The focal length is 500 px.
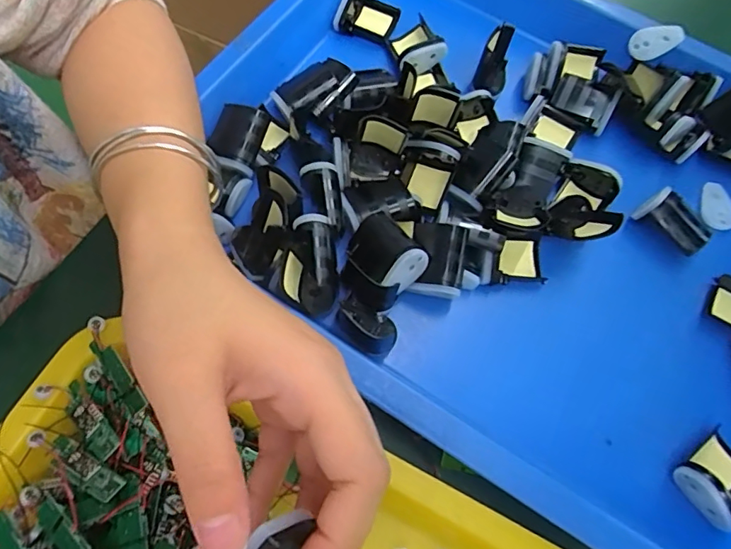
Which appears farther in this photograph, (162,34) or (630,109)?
(630,109)

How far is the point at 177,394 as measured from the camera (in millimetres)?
144

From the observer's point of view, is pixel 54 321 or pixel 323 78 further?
pixel 323 78

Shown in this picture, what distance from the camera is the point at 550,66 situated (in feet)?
1.192

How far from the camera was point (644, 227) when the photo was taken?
0.331 m

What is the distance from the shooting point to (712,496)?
263 millimetres

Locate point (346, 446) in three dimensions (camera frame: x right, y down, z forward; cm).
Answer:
(-0.6, 5.2, 15.2)

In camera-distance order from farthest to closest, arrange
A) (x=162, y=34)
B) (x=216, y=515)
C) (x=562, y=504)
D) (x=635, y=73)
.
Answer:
(x=635, y=73), (x=162, y=34), (x=562, y=504), (x=216, y=515)

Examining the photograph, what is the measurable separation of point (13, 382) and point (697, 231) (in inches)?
16.21

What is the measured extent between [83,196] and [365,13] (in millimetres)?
253

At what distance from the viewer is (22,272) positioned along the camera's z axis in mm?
266

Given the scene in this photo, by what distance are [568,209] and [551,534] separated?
7.40 inches

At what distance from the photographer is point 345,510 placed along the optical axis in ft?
0.488

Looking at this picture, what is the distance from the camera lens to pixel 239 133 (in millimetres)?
305

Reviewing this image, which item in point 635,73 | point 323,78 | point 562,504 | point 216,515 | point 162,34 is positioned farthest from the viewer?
point 635,73

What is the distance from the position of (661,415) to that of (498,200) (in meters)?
0.161

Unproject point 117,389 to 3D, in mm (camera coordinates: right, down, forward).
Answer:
(-121, 56, 242)

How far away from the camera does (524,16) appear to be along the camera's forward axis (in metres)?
0.391

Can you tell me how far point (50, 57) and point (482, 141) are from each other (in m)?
0.252

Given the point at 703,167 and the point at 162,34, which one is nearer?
the point at 162,34

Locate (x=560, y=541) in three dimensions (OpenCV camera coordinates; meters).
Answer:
(0.090, 0.123, 0.238)

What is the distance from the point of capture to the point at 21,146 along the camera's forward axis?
26.6cm

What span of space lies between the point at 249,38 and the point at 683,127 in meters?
0.301
